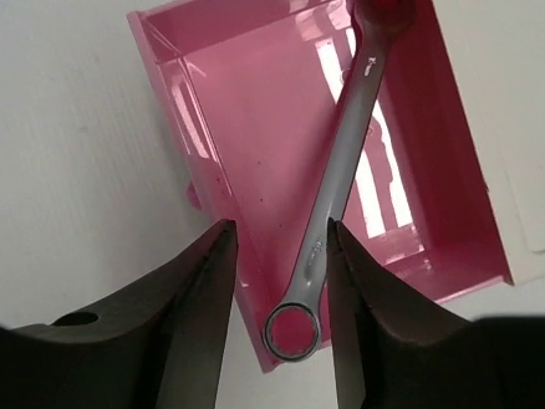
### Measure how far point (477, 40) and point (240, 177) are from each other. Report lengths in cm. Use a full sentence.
From point (477, 40) to point (240, 177) it is 13.5 centimeters.

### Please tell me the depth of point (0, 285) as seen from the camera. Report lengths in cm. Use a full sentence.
Point (0, 285) sits 34.8 centimeters from the camera.

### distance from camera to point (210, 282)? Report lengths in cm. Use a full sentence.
In camera coordinates, point (210, 282) has a depth of 11.3 centimeters.

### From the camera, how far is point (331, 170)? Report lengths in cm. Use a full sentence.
The estimated depth of point (331, 170) from the camera is 21.3 centimeters.

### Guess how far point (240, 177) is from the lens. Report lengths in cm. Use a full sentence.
In this image, the depth of point (240, 177) is roughly 26.1 centimeters.

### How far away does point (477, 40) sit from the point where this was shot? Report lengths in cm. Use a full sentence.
The image puts point (477, 40) at a depth of 17.7 centimeters.

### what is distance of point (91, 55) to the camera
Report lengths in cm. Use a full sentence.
The image puts point (91, 55) at a depth of 33.1 centimeters.

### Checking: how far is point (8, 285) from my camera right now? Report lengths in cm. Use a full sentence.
The scene depth at point (8, 285) is 34.8 centimeters.

